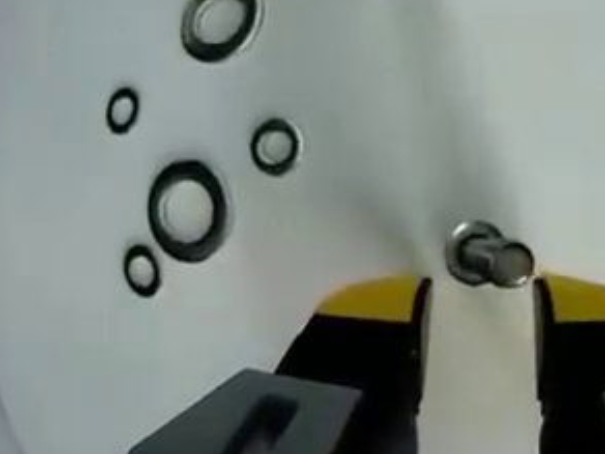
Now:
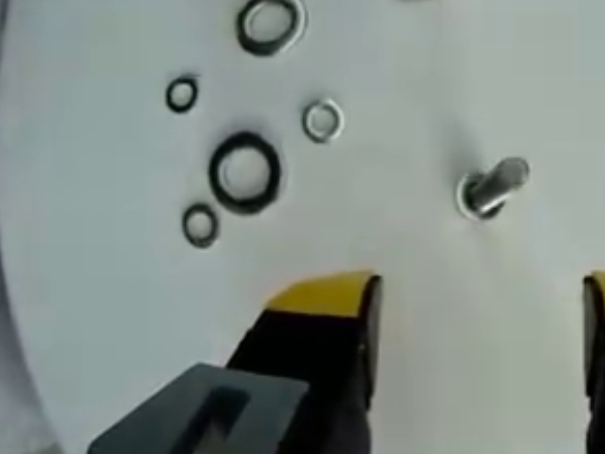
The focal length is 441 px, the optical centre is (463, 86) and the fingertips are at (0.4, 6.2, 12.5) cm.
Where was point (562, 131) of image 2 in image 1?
[570, 137]
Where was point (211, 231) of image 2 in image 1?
[153, 279]
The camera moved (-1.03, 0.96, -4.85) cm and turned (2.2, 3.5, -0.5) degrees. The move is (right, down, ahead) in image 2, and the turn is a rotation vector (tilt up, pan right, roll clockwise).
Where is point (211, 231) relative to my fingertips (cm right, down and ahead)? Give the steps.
Same point in image 1: (153, 279)
Lens distortion: too large to triangulate
Depth ~ 15.3 cm
Right of the camera ~ -10.4 cm
Down from the camera ~ 6.0 cm
From the fingertips = (right, down, depth) - fingertips = (-10.4, 6.0, 15.3) - (0.4, 6.2, 12.5) = (-10.8, -0.2, 2.8) cm
Between the fingers? no
